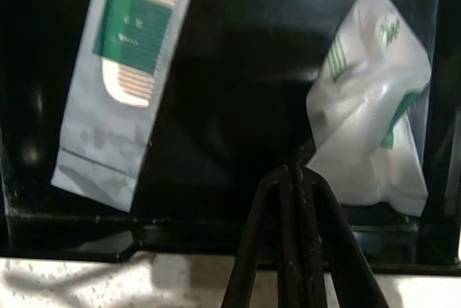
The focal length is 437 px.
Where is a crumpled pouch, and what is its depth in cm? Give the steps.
Pixel: (371, 131)
Endpoints: (308, 95), (416, 98)
Apparent span = √((416 - 308)² + (98 - 95)²) = 108 px
Real span ≈ 4.2 cm
Distance = focal length × real span / apparent span = 437 × 4.2 / 108 = 17.0 cm
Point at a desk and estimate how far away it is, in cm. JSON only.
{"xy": [108, 304], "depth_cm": 22.3}
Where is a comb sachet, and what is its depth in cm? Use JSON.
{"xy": [126, 84], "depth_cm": 18.8}
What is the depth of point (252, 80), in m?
0.187
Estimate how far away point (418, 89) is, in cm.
16.2
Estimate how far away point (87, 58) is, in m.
0.187
